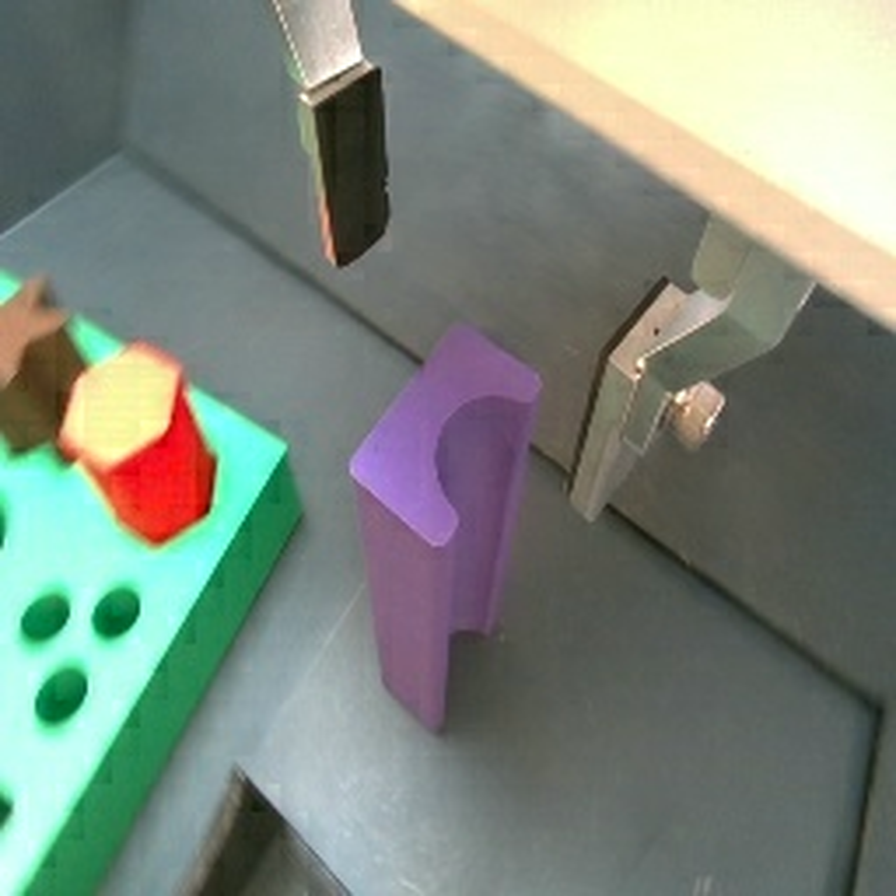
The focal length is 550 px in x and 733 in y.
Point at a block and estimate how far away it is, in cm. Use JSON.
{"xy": [421, 572], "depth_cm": 16.6}
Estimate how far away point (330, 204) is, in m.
0.149
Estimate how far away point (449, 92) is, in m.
0.349
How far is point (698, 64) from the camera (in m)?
0.065
